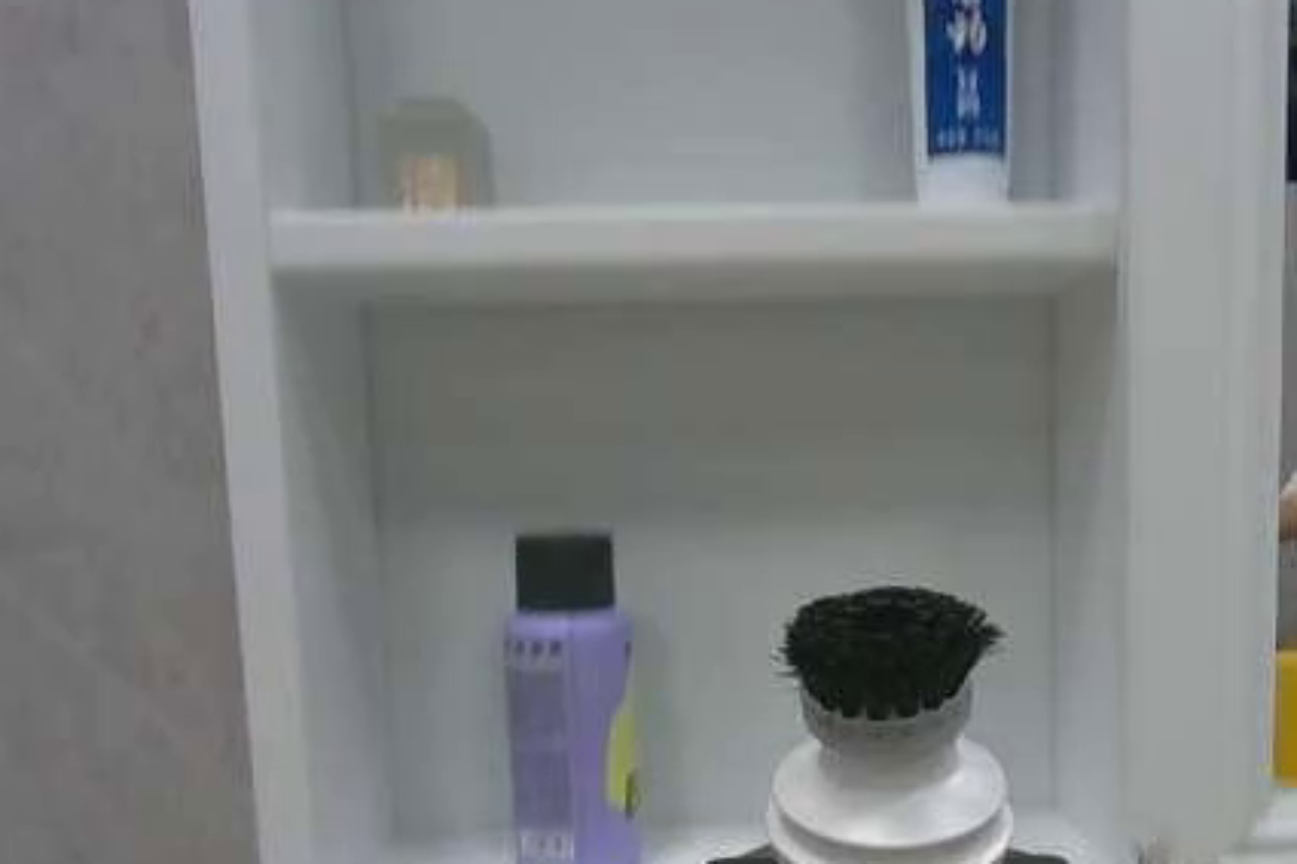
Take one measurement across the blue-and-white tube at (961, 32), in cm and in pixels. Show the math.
Real size ~ 3.5 cm
Opposite edges: (910, 32), (1011, 32)
Size in pixels = 1011 - 910 = 101 px
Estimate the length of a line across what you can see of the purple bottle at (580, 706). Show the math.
Real size ~ 4.2 cm
Opposite edges: (507, 711), (628, 704)
Size in pixels = sqrt((628 - 507)**2 + (711 - 704)**2) = 121 px
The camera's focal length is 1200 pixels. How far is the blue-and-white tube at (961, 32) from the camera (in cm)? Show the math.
Distance = focal length * real size / size in pixels = 1200 * 3.5 / 101 = 41.6 cm
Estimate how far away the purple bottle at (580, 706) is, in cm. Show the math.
Distance = focal length * real size / size in pixels = 1200 * 4.2 / 121 = 41.7 cm
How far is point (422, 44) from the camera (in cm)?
44.3
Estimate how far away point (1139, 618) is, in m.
0.37
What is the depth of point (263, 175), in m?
0.36
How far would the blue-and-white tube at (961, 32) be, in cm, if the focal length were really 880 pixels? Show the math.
Distance = focal length * real size / size in pixels = 880 * 3.5 / 101 = 30.5 cm
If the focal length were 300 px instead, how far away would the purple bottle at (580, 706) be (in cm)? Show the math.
Distance = focal length * real size / size in pixels = 300 * 4.2 / 121 = 10.4 cm
